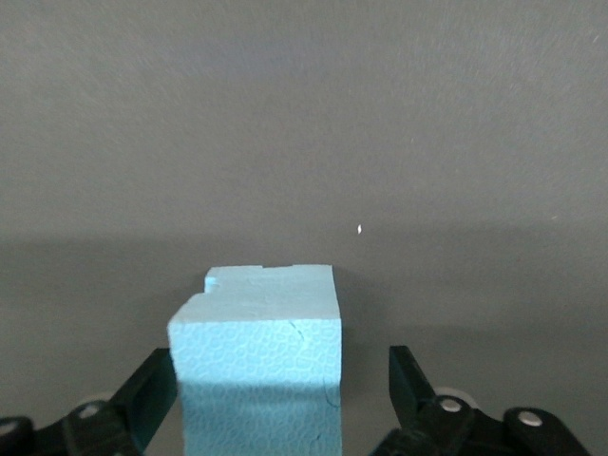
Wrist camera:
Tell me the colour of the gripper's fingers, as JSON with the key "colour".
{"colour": "black"}
Check whether the distance from the camera to the blue block at (257, 365) is below 7.5cm.
No.
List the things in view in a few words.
Foam block, gripper fingers, grey surface, white speck
From the camera, how far is the spot at pixel (60, 163), in cm? No need to be exact. Use a full sentence.
Relative to the camera, the spot at pixel (60, 163) sits at a depth of 17cm.
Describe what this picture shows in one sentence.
A light blue foam block sits on a plain grey surface, with the two black fingers of a gripper at the bottom of the view.
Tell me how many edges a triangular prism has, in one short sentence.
A triangular prism has nine edges.
What is the distance between the spot at pixel (257, 169) and the blue block at (257, 365), measured point to point, in cm? No need to be exact. Use a full sentence.
The real-world distance between the spot at pixel (257, 169) and the blue block at (257, 365) is approximately 9cm.
the spot at pixel (199, 232) vs the spot at pixel (177, 323), which is further away
Use a full sentence.
Checking the spot at pixel (199, 232) against the spot at pixel (177, 323), the farther from the camera turns out to be the spot at pixel (199, 232).
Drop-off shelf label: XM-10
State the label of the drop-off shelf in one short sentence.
The drop-off shelf is labelled XM-10.
